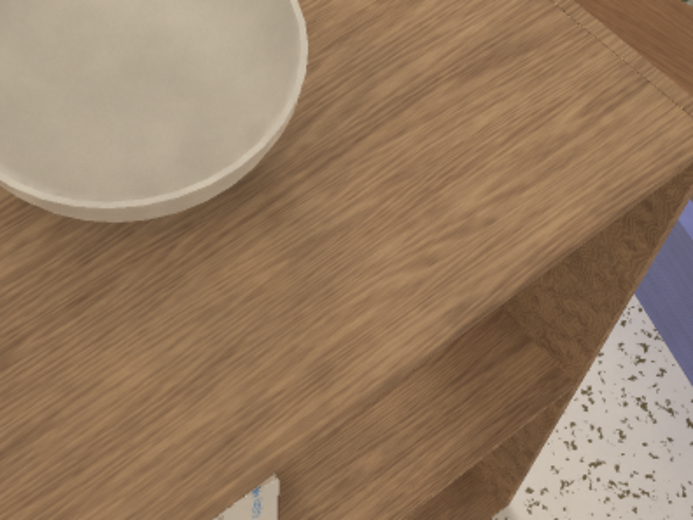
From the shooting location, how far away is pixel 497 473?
3.215ft

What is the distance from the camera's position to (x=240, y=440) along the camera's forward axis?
44.6cm

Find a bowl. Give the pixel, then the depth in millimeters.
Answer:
[123,67], 531 millimeters

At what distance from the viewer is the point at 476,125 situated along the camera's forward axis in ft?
1.732

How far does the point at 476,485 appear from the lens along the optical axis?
1.024 meters

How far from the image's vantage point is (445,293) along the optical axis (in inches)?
19.05

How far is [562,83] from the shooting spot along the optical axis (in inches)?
21.33

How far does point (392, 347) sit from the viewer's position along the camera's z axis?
470 mm
